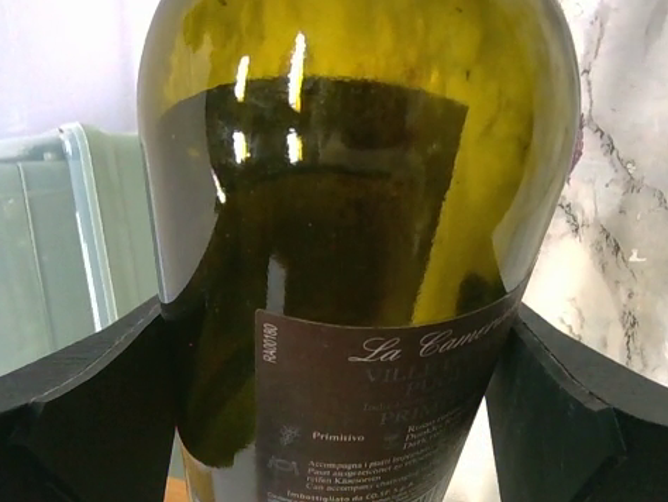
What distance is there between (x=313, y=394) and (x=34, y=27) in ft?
1.921

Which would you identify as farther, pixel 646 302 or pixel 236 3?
pixel 646 302

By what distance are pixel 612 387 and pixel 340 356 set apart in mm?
40

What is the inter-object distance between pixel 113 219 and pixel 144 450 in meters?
0.324

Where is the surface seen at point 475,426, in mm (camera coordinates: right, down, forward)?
(78, 96, 301)

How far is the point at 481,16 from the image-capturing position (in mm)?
68

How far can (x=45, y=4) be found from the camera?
1.764ft

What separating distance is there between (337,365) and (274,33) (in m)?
0.047

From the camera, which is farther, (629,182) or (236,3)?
(629,182)

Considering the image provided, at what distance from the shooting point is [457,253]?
7.7cm

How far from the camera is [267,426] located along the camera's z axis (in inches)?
3.72

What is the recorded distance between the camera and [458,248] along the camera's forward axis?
0.252ft

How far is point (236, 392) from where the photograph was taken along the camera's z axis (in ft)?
0.310

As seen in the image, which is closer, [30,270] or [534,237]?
[534,237]

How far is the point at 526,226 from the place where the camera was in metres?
0.084

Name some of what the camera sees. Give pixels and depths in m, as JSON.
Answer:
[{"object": "label", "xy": [372, 449], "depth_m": 0.093}]

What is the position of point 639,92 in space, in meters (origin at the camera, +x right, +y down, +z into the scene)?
(0.114, -0.059, 0.198)

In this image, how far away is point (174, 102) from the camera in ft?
0.248
